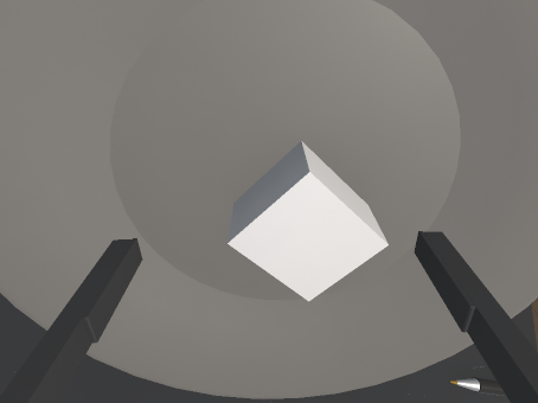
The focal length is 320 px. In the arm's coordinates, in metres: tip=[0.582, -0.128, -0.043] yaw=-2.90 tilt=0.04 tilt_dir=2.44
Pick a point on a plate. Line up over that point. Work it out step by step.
Plate: at (228, 93)
Spot straight below the gripper: (278, 237)
Gap right in the image ≈ -0.016 m
Gap up in the image ≈ 0.044 m
Image right, in the arm's axes = (cos(yaw), sin(yaw)) = (cos(-2.90), sin(-2.90)) = (-0.971, -0.239)
Image up, in the arm's axes = (-sin(yaw), cos(yaw)) = (0.239, -0.971)
Move = gap right * image right + gap up * image up = -0.016 * (-0.971, -0.239) + 0.044 * (0.239, -0.971) = (0.026, -0.039) m
Goal = tip + move = (0.582, -0.128) + (0.026, -0.039) = (0.608, -0.167) m
Length of the move = sqrt(0.026^2 + (-0.039)^2) = 0.047 m
Lined up to begin with (within 0.02 m)? 0.047 >= 0.02, so no
